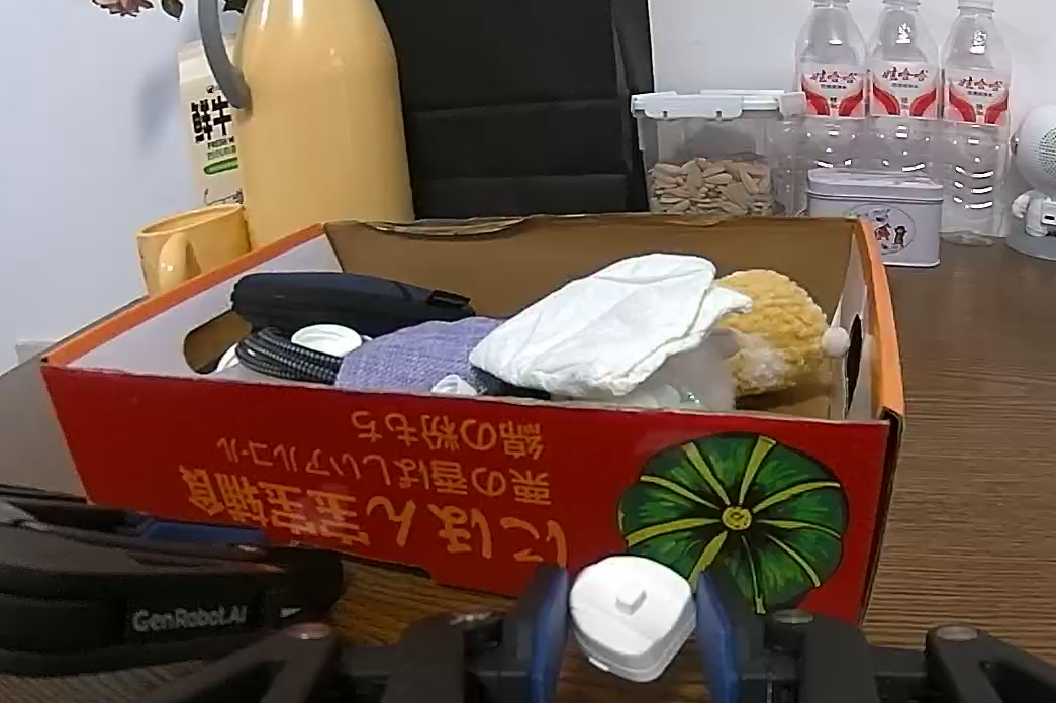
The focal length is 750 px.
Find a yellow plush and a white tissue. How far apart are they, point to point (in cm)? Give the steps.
Yellow plush: at (784, 338), depth: about 30.5 cm
White tissue: at (593, 338), depth: about 22.7 cm
Difference in the image plane: about 7.5 cm
Depth difference = 30.5 - 22.7 = 7.8 cm
Straight-line distance = sqrt(difference in the image plane^2 + depth difference^2) = sqrt(7.5^2 + 7.8^2) = 10.8 cm
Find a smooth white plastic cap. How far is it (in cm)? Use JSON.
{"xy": [633, 612], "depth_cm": 13.2}
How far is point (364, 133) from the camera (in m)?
0.51
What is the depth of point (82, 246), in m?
0.92
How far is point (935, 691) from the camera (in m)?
0.09
